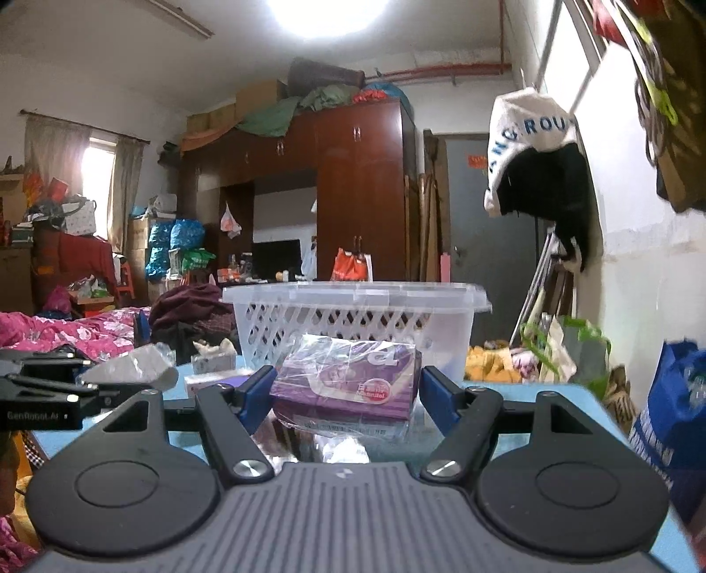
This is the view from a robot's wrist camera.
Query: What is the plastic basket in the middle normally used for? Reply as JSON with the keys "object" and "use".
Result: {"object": "plastic basket", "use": "holding and storing items"}
Query: which is nearer, point x=471, y=105 or point x=276, y=225
Result: point x=471, y=105
Query: How far off is the point near x=349, y=381 from whoever took this picture in meters? Leave out the unit.
Result: 0.12
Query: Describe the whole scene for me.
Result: A dark gripper holds a purple and white package wrapped in clear plastic, in front of a pale plastic container on a light blue surface. Behind it is a crowded room with a tall reddish-brown cabinet, a grey door and a curtained window. Bags, boxes and clothes are piled or hung around the room, and a bright light shines on the ceiling.
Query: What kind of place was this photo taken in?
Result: A cluttered bedroom or living space
Query: Find the distance between point x=95, y=355 and the camera. Use meters. Leave out the unit.
Result: 1.05
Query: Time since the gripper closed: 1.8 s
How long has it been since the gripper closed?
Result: It has been 1.8 s since the gripper closed.
